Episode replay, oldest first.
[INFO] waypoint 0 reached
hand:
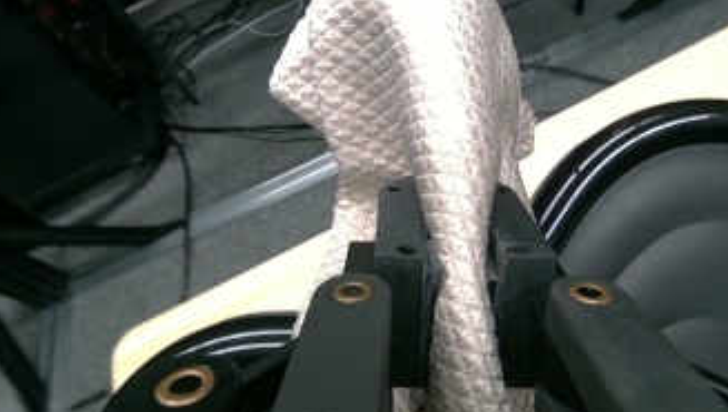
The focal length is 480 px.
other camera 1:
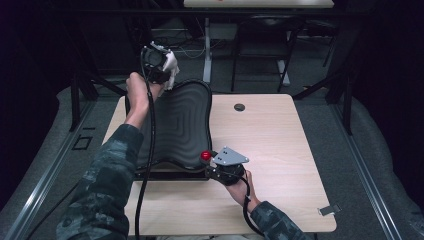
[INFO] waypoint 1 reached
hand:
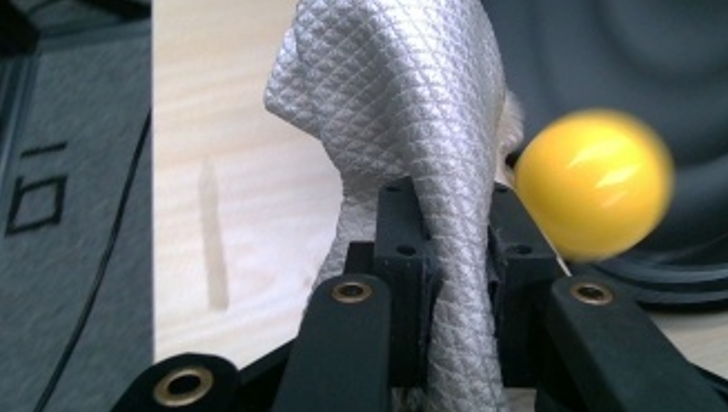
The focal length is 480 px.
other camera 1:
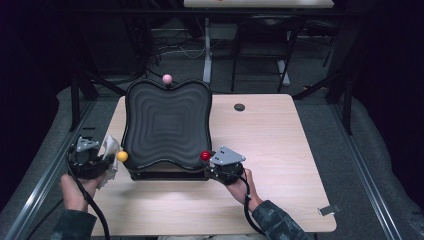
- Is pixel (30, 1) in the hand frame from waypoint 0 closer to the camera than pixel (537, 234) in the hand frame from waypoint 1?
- no
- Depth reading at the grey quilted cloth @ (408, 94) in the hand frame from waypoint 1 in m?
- 0.087m
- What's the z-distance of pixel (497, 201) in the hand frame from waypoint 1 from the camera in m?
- 0.097m
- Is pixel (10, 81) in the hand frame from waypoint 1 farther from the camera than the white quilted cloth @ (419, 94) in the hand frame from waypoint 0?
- yes
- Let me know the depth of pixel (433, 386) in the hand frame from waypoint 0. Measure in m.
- 0.084m
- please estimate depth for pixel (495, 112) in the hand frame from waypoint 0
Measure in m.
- 0.099m
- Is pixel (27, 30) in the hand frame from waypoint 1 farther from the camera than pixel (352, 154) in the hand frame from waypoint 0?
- yes
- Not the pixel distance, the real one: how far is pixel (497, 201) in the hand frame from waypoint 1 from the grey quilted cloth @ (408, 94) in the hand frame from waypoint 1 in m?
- 0.029m
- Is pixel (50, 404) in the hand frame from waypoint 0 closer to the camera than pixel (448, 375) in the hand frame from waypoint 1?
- no
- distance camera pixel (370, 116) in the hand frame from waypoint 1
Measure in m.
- 0.105m
